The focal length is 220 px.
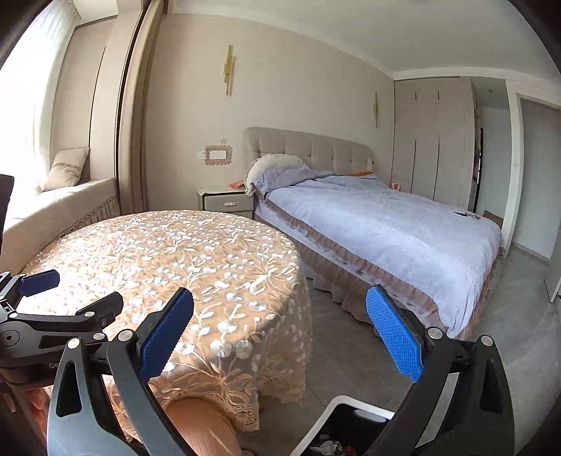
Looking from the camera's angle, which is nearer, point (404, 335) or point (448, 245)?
point (404, 335)

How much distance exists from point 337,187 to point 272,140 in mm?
862

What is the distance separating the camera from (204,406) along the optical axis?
208 mm

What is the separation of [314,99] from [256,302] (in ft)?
8.63

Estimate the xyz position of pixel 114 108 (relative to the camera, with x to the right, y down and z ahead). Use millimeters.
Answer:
(-1270, -932, 1079)

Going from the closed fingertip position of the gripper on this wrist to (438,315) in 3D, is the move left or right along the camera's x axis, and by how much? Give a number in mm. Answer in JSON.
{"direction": "right", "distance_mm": 515}

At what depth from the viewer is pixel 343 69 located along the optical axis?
2.28 meters

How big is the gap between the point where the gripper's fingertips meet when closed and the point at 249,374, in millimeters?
171

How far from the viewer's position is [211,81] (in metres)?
1.69

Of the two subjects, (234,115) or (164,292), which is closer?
(164,292)

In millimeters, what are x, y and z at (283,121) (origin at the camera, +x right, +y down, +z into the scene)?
(36, -1207, 2188)

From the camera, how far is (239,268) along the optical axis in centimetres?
40.1

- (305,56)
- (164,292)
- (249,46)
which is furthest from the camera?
(305,56)

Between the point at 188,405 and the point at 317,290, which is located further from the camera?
the point at 317,290

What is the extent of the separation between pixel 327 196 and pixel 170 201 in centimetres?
147.8

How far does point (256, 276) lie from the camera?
0.38m

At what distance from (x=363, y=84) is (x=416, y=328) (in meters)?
3.47

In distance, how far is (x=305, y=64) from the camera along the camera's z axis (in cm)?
204.2

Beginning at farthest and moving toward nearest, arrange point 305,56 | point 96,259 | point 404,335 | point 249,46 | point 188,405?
point 305,56 → point 249,46 → point 96,259 → point 188,405 → point 404,335

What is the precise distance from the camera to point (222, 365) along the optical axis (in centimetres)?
19.6

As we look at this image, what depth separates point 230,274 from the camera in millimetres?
377

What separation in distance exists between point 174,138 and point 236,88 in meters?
0.81

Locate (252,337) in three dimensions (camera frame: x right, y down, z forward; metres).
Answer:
(-0.033, 0.130, 0.238)

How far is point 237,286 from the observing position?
34.5 centimetres

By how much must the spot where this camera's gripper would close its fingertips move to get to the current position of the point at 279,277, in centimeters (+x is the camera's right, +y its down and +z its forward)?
(-0.3, 4.7, 24.5)

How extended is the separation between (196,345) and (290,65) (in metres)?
2.72

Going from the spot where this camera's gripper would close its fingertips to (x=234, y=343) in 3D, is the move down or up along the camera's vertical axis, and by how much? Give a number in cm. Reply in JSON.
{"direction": "down", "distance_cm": 9.4}
